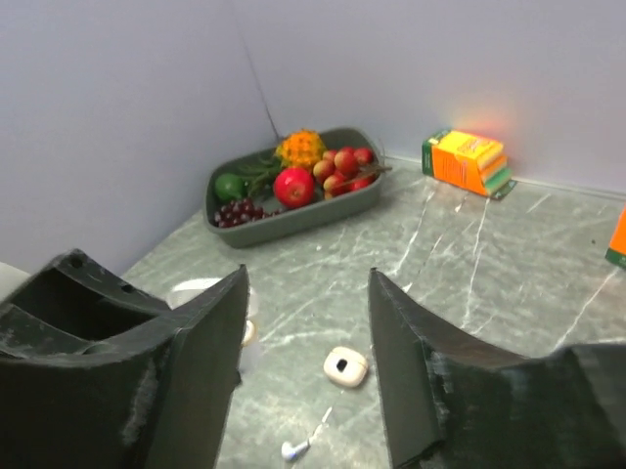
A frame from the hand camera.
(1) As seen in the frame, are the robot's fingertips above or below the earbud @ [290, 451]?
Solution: above
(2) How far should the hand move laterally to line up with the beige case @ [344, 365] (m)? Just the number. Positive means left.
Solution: -0.036
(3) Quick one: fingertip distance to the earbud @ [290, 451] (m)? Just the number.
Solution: 0.366
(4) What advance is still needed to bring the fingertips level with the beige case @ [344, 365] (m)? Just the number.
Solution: 0.101
